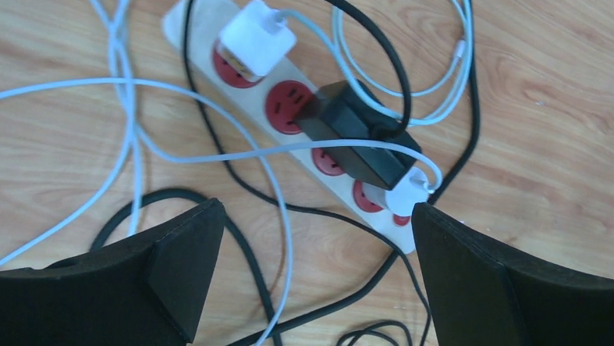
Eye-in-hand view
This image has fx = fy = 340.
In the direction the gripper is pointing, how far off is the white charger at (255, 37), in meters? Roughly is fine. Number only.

0.09

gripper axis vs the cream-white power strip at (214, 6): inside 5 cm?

No

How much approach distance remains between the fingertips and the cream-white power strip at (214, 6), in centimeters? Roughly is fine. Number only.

13

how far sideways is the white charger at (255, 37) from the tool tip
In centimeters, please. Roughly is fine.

left 4

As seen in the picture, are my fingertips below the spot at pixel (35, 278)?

No

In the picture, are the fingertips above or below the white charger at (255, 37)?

Below

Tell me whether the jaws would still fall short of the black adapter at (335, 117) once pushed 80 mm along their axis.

No

